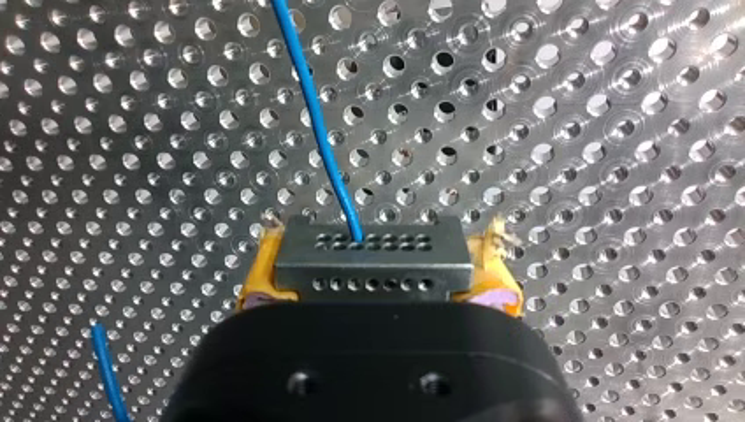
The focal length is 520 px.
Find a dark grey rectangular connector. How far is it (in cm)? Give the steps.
Location: (410, 264)
Edge pixels: (278, 258), (470, 258)
Apparent span = 470 − 278 = 192 px
True span ≈ 4.3 cm
Distance from the camera = focal length × true span / apparent span = 520 × 4.3 / 192 = 11.6 cm
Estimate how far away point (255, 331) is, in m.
0.08
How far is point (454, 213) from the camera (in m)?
0.25
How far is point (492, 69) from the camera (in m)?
0.21
